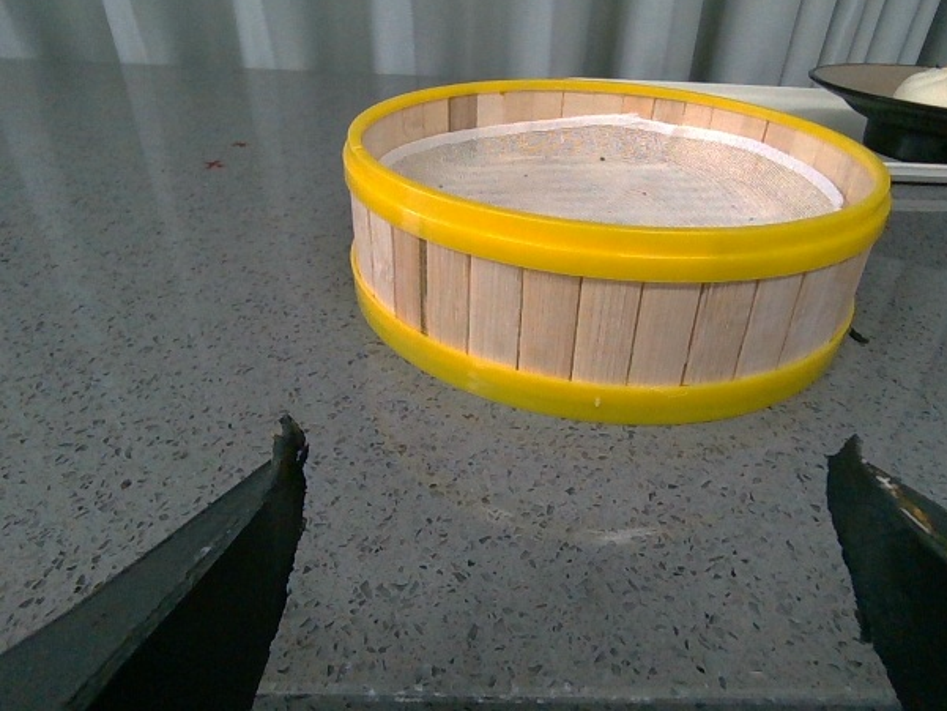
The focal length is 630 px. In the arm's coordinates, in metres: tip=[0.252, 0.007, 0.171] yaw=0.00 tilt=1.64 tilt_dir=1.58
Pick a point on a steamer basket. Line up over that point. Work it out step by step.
Steamer basket: pixel (541, 312)
Spot straight below the gripper: (539, 704)
Error right in the picture ≈ 0.003 m
Error up in the picture ≈ 0.091 m
Picture right, in the arm's axes = (cos(yaw), sin(yaw)) = (cos(0.00), sin(0.00)) = (1.000, 0.000)
Picture up, in the arm's axes = (-sin(yaw), cos(yaw)) = (0.000, 1.000)
Move = error right * picture right + error up * picture up = 0.003 * (1.000, 0.000) + 0.091 * (0.000, 1.000) = (0.003, 0.091) m
New position = tip + move = (0.252, 0.007) + (0.003, 0.091) = (0.255, 0.098) m
Distance to move = sqrt(0.003^2 + 0.091^2) = 0.091 m
Lined up before the move (within 0.02 m)? 0.091 >= 0.02, so no
